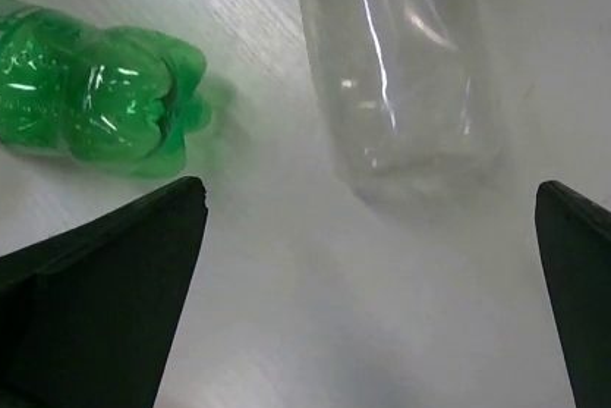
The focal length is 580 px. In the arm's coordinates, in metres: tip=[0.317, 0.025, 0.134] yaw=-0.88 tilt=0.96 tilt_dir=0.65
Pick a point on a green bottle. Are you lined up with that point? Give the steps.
Green bottle: pixel (16, 72)
Where the gripper would land, going straight down: (363, 183)
Gap right in the picture ≈ -0.131 m
Gap up in the picture ≈ 0.041 m
Picture right, in the arm's axes = (cos(yaw), sin(yaw)) = (cos(-0.88), sin(-0.88)) = (0.637, -0.771)
Picture up, in the arm's axes = (-sin(yaw), cos(yaw)) = (0.771, 0.637)
Move = gap right * picture right + gap up * picture up = -0.131 * (0.637, -0.771) + 0.041 * (0.771, 0.637) = (-0.052, 0.127) m
New position = tip + move = (0.317, 0.025) + (-0.052, 0.127) = (0.265, 0.152) m
Length of the move = sqrt((-0.052)^2 + 0.127^2) = 0.137 m
Lined up (within 0.02 m)? 0.137 >= 0.02, so no
